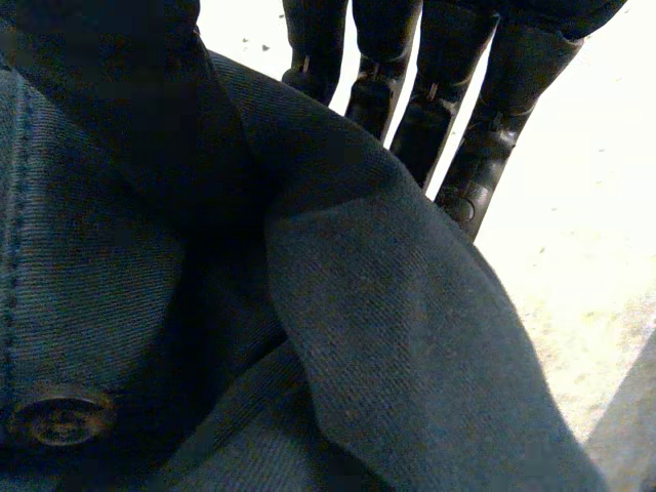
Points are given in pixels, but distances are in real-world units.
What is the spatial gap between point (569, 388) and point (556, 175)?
1.454ft

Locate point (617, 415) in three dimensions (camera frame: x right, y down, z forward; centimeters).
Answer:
(63.8, 37.7, 87.0)

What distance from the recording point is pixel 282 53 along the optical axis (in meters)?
0.473

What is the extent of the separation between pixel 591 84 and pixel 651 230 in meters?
0.324

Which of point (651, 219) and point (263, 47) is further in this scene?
point (651, 219)

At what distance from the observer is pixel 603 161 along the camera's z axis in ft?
2.190

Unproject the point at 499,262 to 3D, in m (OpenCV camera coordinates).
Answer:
(0.285, 0.033, 0.655)

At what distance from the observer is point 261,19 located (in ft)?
1.499

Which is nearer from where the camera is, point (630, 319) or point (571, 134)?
point (571, 134)

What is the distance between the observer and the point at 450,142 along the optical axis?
0.571 meters

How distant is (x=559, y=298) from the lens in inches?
28.28

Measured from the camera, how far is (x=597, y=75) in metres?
0.616

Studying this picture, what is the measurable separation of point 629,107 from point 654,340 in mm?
502

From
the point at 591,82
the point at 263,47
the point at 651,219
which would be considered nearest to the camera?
the point at 263,47

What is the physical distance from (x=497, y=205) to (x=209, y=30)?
46.7 cm

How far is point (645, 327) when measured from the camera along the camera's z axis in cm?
81.5

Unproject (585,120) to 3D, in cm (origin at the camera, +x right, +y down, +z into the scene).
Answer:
(41.4, -19.4, 63.3)

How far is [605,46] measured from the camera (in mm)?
607

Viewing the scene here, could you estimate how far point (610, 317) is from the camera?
775mm

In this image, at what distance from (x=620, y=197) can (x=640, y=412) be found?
0.530 metres

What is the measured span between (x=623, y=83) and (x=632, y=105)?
44 mm

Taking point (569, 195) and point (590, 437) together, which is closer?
point (569, 195)

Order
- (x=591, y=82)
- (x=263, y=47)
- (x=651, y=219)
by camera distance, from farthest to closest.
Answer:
(x=651, y=219) > (x=591, y=82) > (x=263, y=47)
